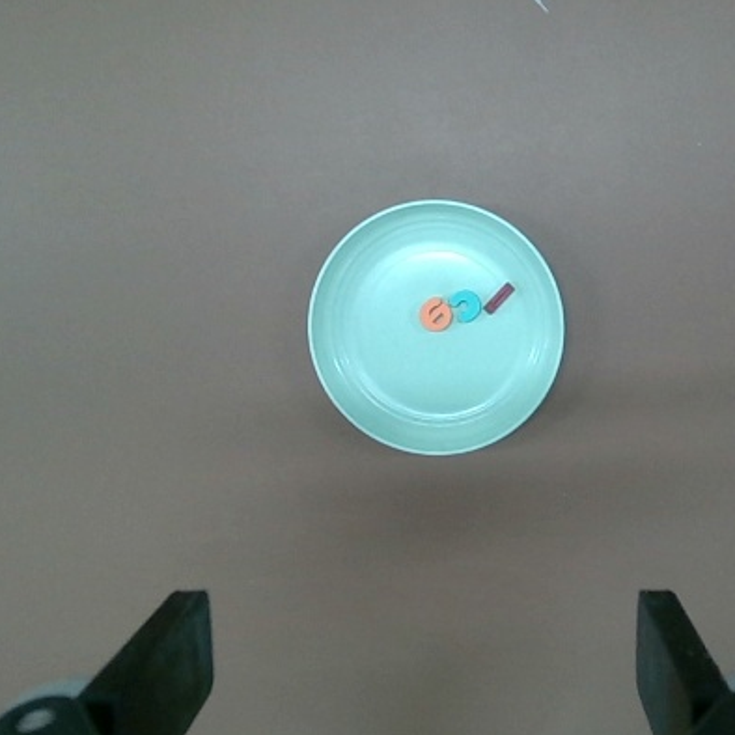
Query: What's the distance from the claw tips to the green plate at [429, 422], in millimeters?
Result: 416 mm.
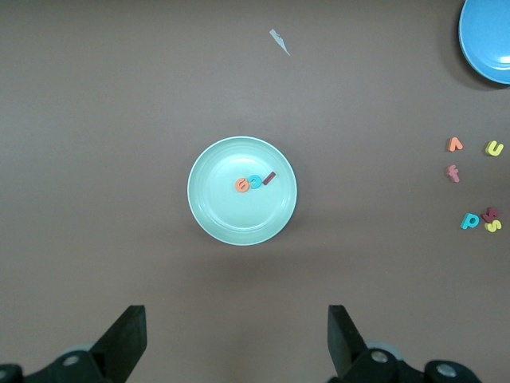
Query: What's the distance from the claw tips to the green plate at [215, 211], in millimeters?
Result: 420 mm.
